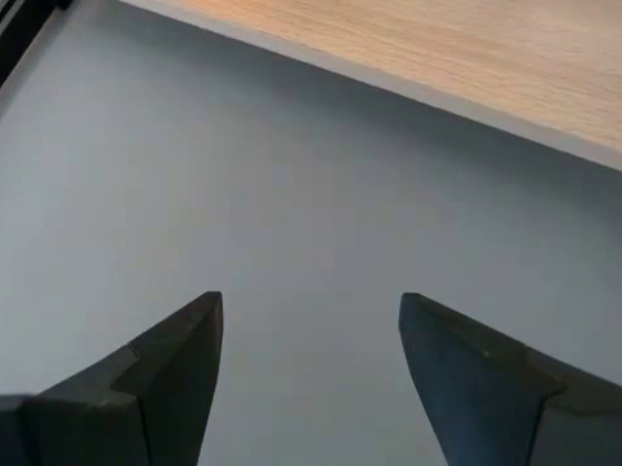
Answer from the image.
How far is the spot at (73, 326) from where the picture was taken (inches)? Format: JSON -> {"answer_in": 8.6}
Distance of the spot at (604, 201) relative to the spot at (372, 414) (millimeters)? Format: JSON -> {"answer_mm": 146}
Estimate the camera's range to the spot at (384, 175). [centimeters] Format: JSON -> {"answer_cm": 22.1}
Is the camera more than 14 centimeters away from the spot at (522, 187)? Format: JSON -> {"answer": true}
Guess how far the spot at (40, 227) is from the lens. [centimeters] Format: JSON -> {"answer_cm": 23.8}
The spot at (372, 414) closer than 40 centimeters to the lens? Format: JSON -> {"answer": true}
